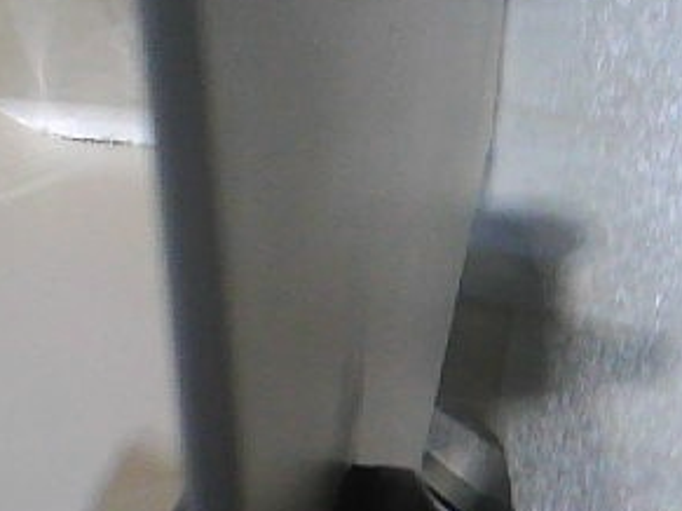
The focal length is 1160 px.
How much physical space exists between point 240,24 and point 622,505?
0.69m

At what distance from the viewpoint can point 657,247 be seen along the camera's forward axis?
673mm

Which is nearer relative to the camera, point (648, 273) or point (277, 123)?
point (277, 123)

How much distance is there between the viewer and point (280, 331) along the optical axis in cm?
8.7

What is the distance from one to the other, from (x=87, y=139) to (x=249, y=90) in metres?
0.51

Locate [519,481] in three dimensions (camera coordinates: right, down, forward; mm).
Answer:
(115, 146, 751)

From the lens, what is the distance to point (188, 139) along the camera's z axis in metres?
0.06

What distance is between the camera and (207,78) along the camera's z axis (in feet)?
0.21

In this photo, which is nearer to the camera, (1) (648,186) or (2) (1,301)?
(2) (1,301)

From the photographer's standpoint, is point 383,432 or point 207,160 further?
point 383,432

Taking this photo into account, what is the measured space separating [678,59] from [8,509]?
500mm

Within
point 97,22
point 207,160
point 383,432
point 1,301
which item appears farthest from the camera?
point 97,22

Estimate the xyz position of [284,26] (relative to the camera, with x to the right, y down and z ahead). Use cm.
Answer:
(-0.4, -1.6, 8.2)

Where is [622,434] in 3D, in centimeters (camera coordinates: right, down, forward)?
(16.8, 10.8, 70.0)

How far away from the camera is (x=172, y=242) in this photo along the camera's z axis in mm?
66

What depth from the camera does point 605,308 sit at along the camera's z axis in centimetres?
68.9

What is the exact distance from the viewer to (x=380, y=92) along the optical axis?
0.455ft

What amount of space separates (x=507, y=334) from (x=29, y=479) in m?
0.46

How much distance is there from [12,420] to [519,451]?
1.570ft

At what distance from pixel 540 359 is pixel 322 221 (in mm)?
621

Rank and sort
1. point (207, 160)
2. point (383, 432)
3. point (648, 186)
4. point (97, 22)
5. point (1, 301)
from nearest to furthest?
1. point (207, 160)
2. point (383, 432)
3. point (1, 301)
4. point (97, 22)
5. point (648, 186)

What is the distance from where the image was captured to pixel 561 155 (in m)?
0.68

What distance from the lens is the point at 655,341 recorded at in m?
0.69
